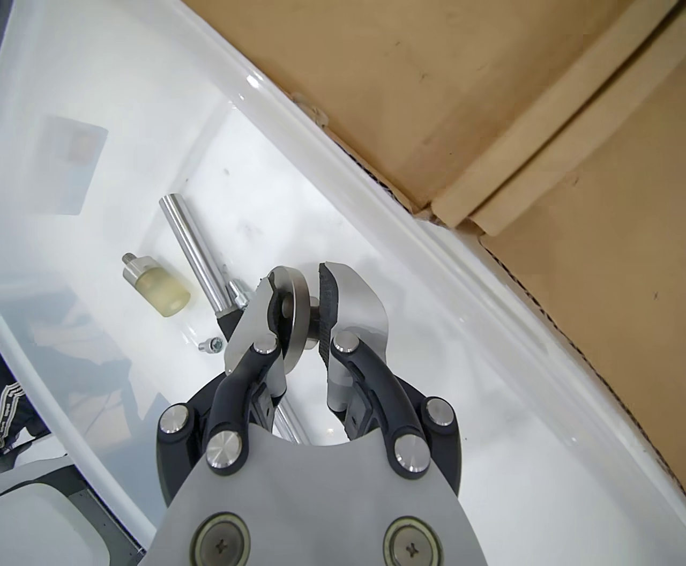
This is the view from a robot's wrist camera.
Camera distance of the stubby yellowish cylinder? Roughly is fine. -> 19 cm
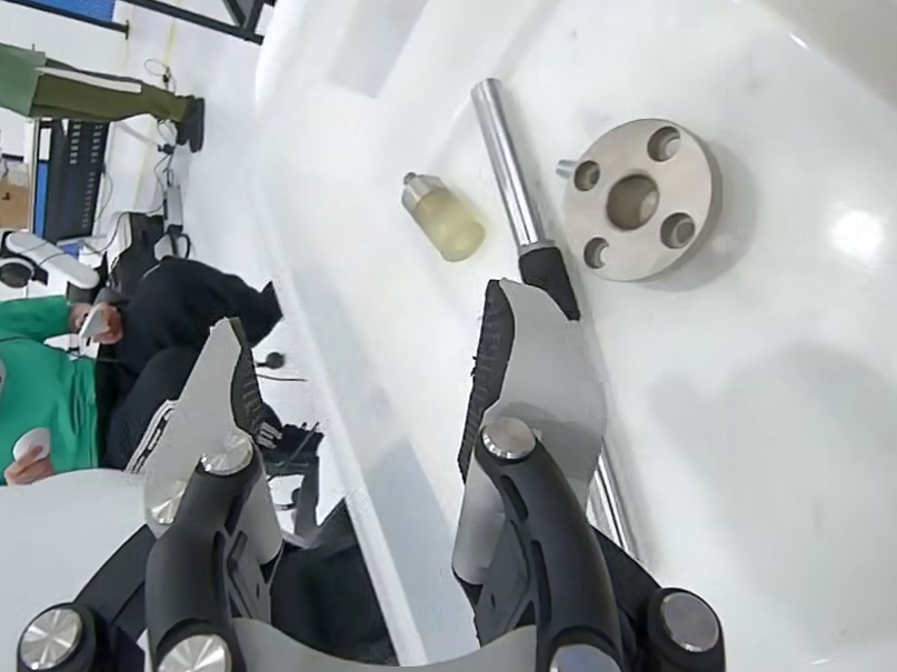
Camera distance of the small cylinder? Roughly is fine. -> 27 cm
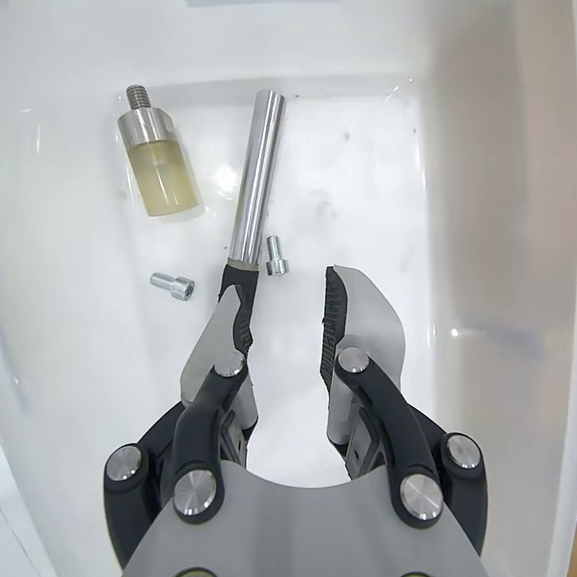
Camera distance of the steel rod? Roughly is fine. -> 17 cm
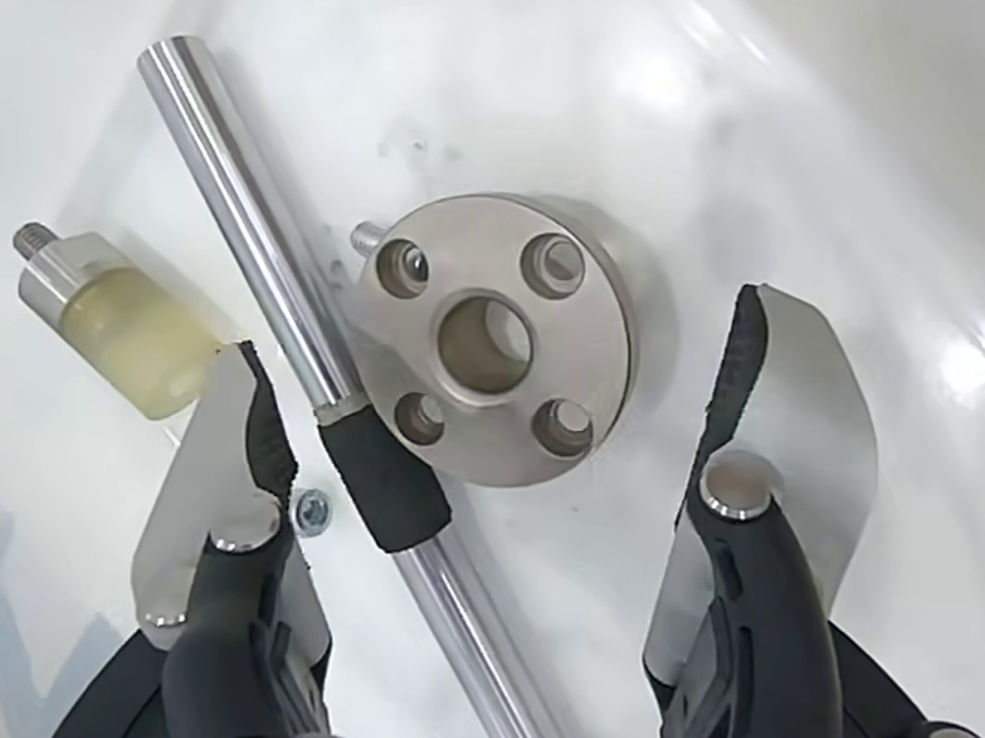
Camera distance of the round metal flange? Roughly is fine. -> 15 cm
